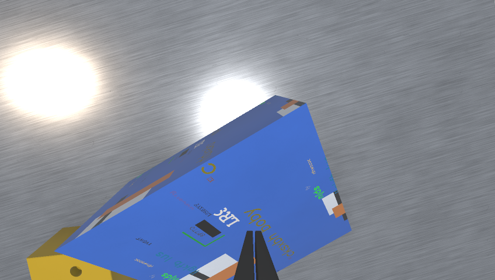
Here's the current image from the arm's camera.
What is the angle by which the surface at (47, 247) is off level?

approx. 90 degrees

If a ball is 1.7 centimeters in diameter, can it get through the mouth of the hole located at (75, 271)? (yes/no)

no

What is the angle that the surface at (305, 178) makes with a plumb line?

approx. 51 degrees

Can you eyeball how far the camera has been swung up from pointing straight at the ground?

approx. 10 degrees

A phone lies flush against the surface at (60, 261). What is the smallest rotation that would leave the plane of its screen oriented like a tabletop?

approx. 0 degrees

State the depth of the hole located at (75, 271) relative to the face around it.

approx. 1.0 centimeters

